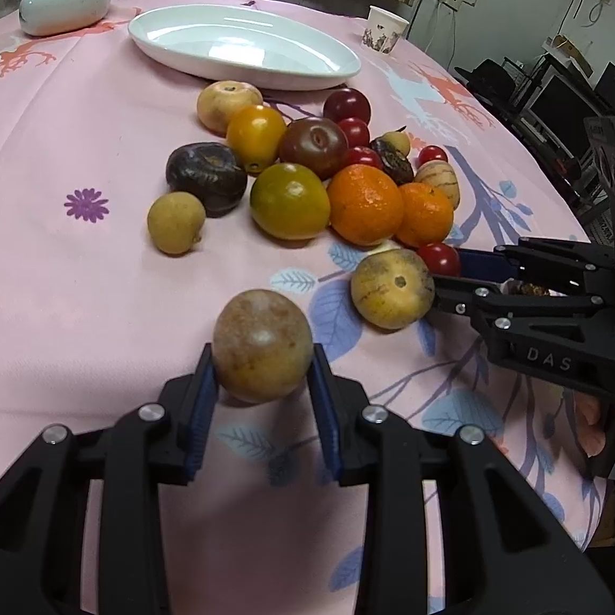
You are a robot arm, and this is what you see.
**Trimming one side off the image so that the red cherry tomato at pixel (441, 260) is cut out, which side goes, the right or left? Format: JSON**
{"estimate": "right"}

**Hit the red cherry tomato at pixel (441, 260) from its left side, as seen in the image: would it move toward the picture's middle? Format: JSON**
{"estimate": "no"}

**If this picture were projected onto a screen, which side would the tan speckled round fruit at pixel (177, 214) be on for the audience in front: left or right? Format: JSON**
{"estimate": "left"}

